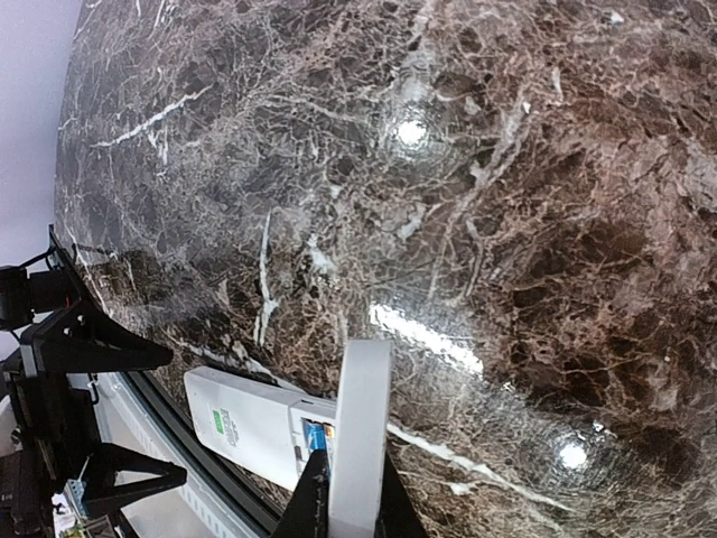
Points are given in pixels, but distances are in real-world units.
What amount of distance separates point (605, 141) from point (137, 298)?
344mm

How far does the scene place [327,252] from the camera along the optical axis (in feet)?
0.536

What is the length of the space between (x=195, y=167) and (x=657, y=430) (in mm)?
263

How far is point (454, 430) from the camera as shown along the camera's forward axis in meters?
0.136

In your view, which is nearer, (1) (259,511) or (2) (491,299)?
(2) (491,299)

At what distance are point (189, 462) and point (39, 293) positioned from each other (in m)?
0.361

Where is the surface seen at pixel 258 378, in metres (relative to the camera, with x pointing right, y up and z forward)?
(-0.050, -0.061, 0.206)

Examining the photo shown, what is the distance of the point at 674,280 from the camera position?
85 mm

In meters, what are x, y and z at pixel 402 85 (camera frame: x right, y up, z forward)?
(0.020, 0.069, 0.132)

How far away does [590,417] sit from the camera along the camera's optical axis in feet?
0.340

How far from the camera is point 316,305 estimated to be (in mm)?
171

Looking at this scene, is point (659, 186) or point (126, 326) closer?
point (659, 186)

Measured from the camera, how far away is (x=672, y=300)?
86mm

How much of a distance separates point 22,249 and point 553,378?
0.834m

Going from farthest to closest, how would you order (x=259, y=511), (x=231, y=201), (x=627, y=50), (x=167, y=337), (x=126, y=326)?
(x=126, y=326)
(x=167, y=337)
(x=259, y=511)
(x=231, y=201)
(x=627, y=50)

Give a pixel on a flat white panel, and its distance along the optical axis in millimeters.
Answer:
(364, 426), 69 millimeters

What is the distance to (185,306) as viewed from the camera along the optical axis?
0.813 feet

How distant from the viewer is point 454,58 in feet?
0.387
